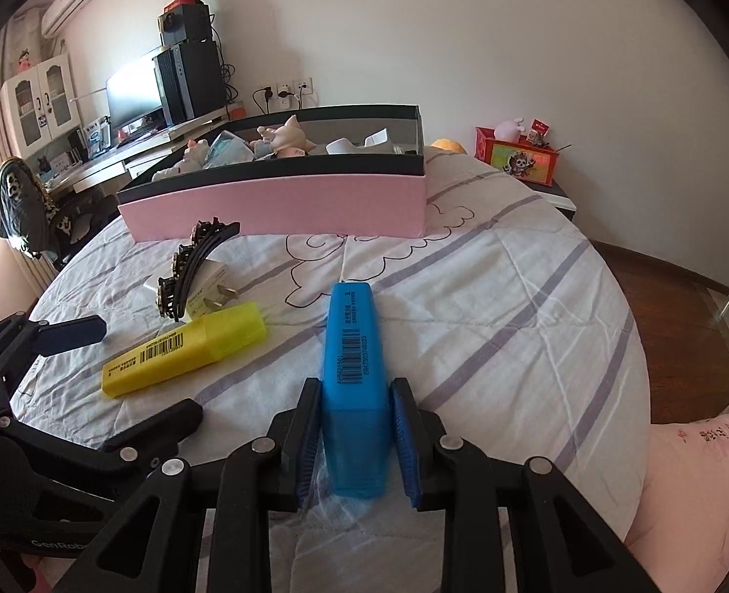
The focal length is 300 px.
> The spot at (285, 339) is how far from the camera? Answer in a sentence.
In this image, the depth of the spot at (285, 339) is roughly 0.14 meters.
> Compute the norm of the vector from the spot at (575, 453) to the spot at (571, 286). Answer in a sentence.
The 3D distance between the spot at (575, 453) and the spot at (571, 286) comes to 0.11 meters.
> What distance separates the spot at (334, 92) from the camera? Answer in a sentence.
The spot at (334, 92) sits 1.12 meters from the camera.
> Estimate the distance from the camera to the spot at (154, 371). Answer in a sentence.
The estimated depth of the spot at (154, 371) from the camera is 0.12 meters.
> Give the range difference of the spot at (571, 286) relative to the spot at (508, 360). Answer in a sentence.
Compared with the spot at (508, 360), the spot at (571, 286) is farther from the lens by 0.03 meters.
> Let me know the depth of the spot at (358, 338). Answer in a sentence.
The spot at (358, 338) has a depth from the camera of 0.13 meters.
